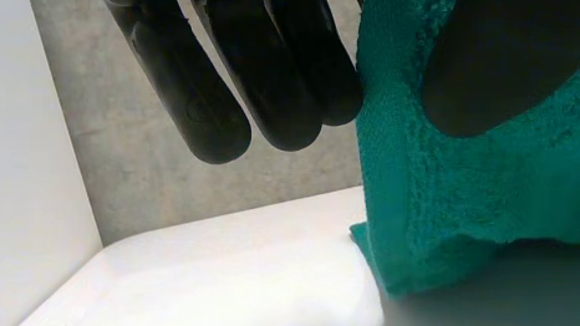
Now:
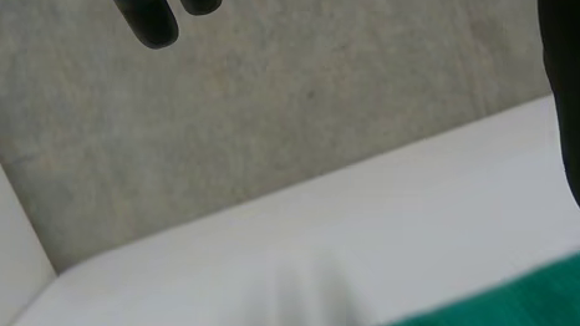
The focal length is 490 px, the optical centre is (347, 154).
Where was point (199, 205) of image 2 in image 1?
[243, 198]
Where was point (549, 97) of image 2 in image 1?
out of view
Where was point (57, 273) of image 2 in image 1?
[104, 245]
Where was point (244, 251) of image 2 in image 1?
[287, 244]
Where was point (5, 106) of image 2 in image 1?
[81, 82]
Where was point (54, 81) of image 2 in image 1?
[128, 65]
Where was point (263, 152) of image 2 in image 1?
[309, 155]
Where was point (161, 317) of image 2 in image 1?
[209, 291]
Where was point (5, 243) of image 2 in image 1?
[64, 208]
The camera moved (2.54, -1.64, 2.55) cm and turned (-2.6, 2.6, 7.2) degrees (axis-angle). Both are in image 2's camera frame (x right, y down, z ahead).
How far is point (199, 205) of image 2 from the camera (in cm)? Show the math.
Match in image 1: (243, 198)
Lens distortion: small
With the camera's turn undone = (243, 198) rotated by (2.6, -2.6, -7.2) degrees = (225, 190)
Shift in x = 225 - 199 = 26 px
Pixels from centre = 225 - 347 = -122 px
Depth = (focal length * move right - pixels from centre * move ahead) / shift = (490 * 2.54 - (-122) * 2.55) / 26 = (1244.6 - (-311.1)) / 26 = 1555.7 / 26 = 59.8 cm
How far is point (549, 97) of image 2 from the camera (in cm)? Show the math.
Match in image 1: out of view, so can't triangulate
Estimated depth ~ 63.8 cm
